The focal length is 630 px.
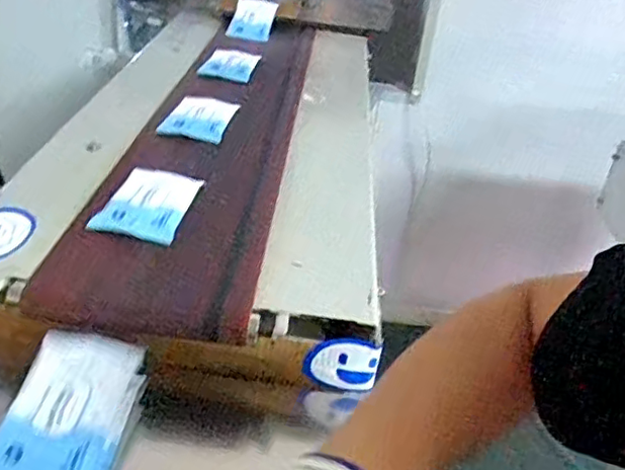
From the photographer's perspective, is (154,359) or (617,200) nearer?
(154,359)

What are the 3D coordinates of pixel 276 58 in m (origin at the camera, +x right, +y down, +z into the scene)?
(-0.084, -0.413, 1.468)

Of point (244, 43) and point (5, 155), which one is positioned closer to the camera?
point (244, 43)

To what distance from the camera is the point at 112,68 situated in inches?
66.41

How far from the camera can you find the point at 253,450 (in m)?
0.653

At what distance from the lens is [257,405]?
2.082ft

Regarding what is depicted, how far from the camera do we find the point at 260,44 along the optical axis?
1.461 meters

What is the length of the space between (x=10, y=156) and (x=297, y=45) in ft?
3.863

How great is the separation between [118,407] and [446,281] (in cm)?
163.3

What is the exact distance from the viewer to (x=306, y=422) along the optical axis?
64.0 cm

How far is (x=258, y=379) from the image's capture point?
0.620 m

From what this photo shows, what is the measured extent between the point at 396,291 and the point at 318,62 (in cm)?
79.5

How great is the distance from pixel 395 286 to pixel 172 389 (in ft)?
4.903

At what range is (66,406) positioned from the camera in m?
0.505

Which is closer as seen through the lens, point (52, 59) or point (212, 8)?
point (212, 8)

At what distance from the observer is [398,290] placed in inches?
81.78

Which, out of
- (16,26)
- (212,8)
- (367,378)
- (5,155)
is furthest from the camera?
(5,155)

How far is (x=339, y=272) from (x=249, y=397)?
0.155m

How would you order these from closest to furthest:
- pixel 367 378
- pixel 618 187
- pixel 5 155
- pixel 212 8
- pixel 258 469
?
1. pixel 367 378
2. pixel 258 469
3. pixel 618 187
4. pixel 212 8
5. pixel 5 155

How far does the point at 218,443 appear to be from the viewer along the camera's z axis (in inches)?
25.65

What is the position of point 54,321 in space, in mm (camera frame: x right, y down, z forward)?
(-234, 78, 568)

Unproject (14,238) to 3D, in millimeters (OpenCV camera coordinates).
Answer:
(-300, 4, 631)

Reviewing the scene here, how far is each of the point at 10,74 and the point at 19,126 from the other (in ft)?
0.615
